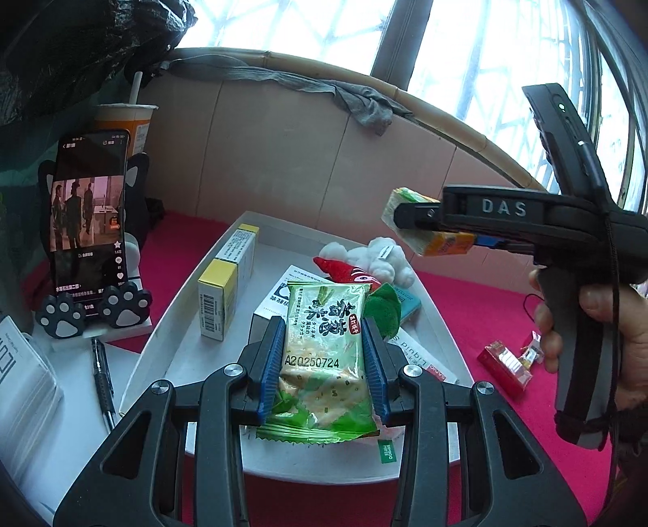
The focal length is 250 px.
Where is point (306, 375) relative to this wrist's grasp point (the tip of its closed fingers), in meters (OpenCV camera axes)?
(-0.006, 0.012, -0.032)

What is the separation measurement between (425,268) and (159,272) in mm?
449

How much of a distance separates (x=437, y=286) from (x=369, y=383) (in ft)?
1.271

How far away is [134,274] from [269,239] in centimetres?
19.5

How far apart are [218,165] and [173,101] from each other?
0.135m

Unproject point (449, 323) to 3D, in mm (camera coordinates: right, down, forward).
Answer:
(191, 86, 326)

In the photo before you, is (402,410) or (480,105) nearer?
(402,410)

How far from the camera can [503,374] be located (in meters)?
0.229

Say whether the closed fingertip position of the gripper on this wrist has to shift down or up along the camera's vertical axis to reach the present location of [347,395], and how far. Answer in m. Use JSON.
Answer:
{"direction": "down", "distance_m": 0.020}

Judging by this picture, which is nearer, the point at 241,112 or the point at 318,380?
the point at 318,380

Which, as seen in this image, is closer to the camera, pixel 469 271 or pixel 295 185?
pixel 295 185

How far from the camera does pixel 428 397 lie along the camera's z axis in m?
0.064

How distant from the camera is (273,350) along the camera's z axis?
0.093 meters

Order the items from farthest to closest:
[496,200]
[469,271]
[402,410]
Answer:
[469,271]
[496,200]
[402,410]

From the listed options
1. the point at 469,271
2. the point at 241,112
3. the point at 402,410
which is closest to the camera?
the point at 402,410

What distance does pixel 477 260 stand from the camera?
1.564 feet

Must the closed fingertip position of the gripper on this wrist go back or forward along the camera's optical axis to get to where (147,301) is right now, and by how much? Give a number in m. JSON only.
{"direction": "forward", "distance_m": 0.022}

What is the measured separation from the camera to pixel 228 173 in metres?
0.339

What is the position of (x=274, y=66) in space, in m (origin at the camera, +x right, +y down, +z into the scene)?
(-0.068, -0.291, 0.277)

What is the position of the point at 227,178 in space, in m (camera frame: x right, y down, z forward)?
(-0.141, -0.131, 0.343)

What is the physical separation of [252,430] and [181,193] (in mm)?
352

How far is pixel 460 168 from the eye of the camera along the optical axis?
373 millimetres

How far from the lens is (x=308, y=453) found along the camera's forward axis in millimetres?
128

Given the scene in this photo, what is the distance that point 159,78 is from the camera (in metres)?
0.238

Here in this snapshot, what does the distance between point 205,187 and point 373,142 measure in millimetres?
266

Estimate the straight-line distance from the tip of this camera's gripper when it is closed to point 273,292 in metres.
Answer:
0.065

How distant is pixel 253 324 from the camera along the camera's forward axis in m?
0.162
